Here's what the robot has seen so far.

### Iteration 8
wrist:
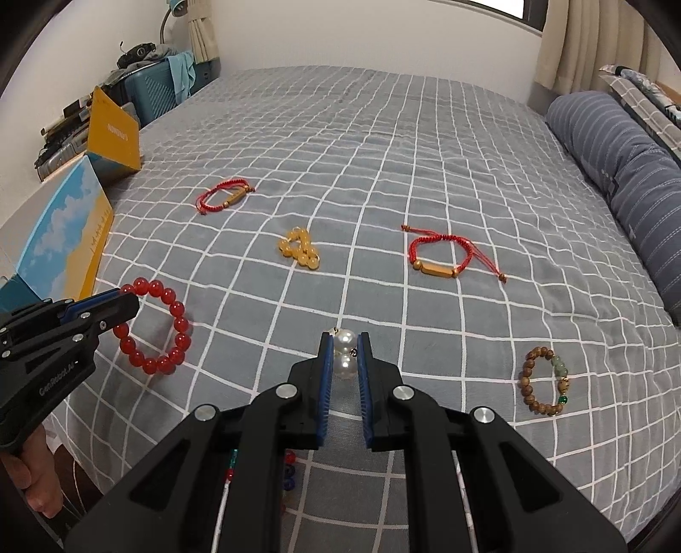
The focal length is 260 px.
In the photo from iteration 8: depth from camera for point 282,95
The depth at point 282,95 is 69.9 cm.
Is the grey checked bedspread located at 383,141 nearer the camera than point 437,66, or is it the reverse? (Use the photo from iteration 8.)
Of the grey checked bedspread located at 383,141 and point 437,66, the camera is closer to the grey checked bedspread located at 383,141.

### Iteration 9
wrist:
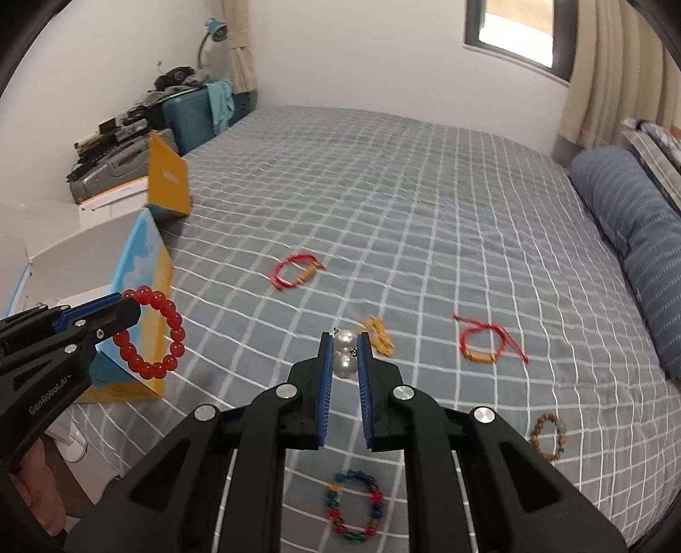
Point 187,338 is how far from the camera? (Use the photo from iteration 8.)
Point 187,338 lies at roughly 17.9 cm from the camera.
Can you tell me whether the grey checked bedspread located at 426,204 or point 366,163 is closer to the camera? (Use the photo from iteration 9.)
Out of the grey checked bedspread located at 426,204 and point 366,163, closest to the camera is the grey checked bedspread located at 426,204.
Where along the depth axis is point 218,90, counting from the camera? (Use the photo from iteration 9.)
The distance between the camera and point 218,90 comes out to 83.3 cm.
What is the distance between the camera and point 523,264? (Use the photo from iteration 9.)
The distance from the camera to point 523,264 is 41.4 cm.
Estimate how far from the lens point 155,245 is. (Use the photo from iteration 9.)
Point 155,245 is at a depth of 30.0 cm.
